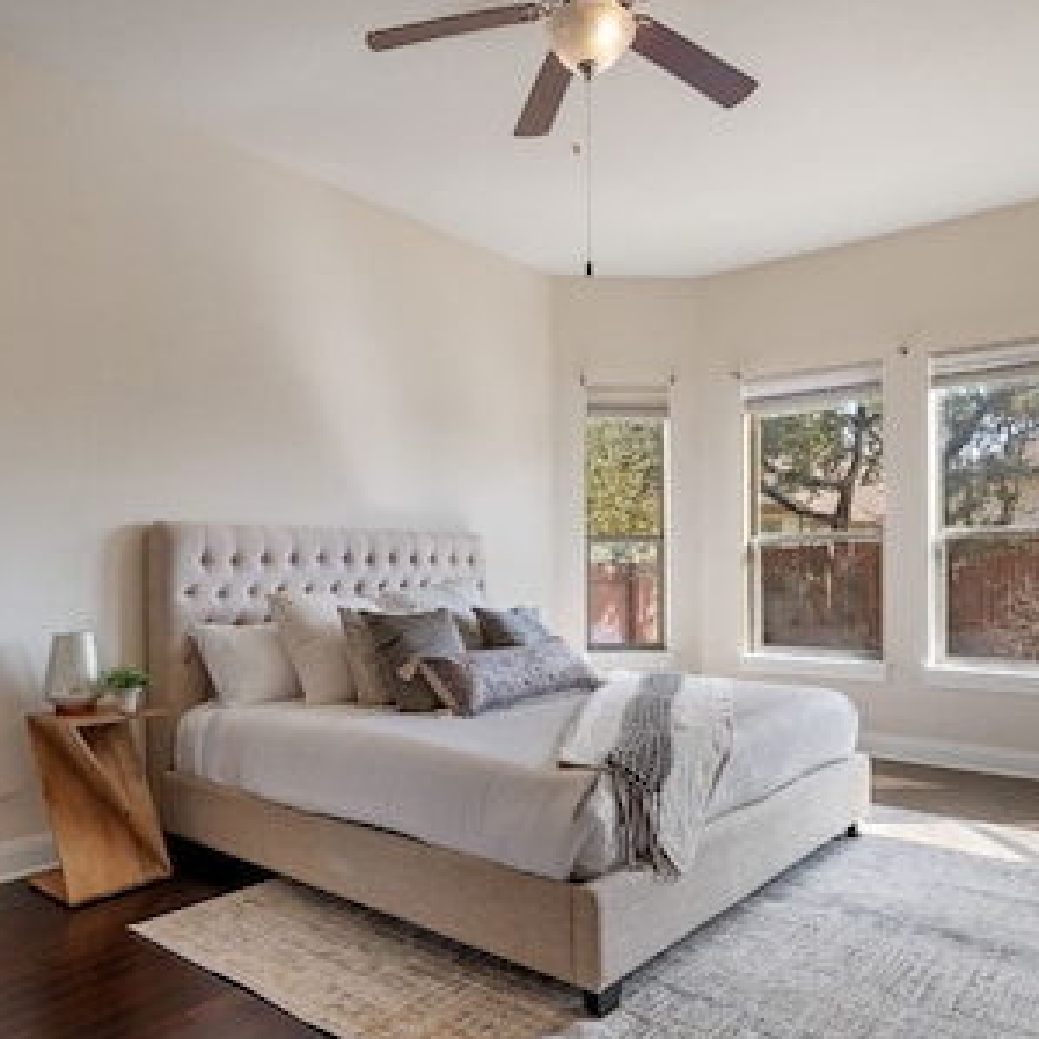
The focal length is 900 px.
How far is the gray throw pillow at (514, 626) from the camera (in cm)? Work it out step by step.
Edges: (478, 626), (547, 624)
Real span ≈ 30.5 cm
Span in pixels = √((547 - 478)² + (626 - 624)²) = 69 px
Distance = focal length · real span / span in pixels = 900 · 30.5 / 69 = 397.8 cm
